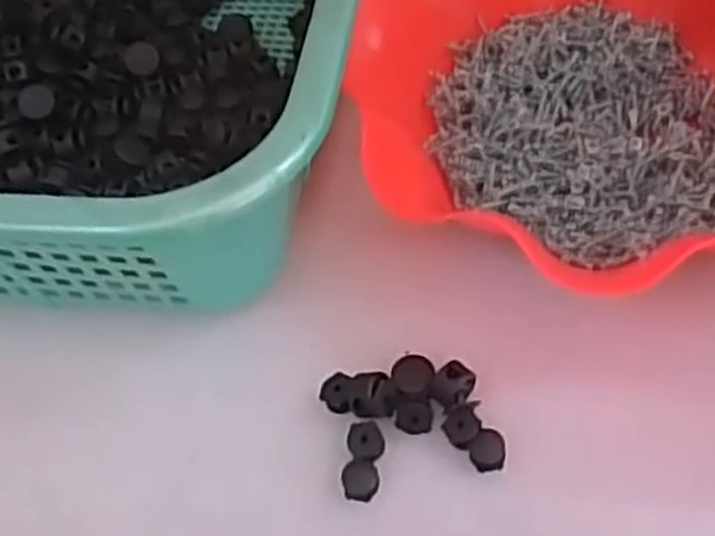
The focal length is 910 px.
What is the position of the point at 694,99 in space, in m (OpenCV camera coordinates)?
(0.152, -0.076, 0.399)

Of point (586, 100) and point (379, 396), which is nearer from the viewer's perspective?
point (379, 396)

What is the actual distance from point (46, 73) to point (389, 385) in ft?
0.79

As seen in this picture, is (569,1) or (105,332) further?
(569,1)

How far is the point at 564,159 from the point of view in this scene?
0.38 metres

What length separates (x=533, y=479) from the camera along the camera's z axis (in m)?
0.33

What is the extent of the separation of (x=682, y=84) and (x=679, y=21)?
38mm

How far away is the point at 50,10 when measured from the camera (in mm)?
457

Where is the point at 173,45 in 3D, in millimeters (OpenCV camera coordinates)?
(-91, -110, 451)

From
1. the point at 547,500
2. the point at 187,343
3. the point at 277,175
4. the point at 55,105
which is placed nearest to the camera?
the point at 277,175

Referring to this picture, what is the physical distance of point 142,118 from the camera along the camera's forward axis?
423 millimetres

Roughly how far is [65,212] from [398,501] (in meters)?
0.15

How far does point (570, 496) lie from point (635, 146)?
14.6cm

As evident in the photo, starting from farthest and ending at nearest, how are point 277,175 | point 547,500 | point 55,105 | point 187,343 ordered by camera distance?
1. point 55,105
2. point 187,343
3. point 547,500
4. point 277,175

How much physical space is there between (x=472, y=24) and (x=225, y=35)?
12.3 cm

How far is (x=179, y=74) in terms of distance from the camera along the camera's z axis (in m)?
0.44

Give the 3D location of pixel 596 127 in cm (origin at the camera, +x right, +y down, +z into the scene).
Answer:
(10.4, -6.2, 38.9)

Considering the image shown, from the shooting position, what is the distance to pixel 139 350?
0.37 m

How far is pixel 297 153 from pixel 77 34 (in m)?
0.21

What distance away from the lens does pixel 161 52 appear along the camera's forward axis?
17.57 inches

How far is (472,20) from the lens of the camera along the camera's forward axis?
433 millimetres

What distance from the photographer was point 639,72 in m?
0.41

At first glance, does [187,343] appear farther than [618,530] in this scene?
Yes
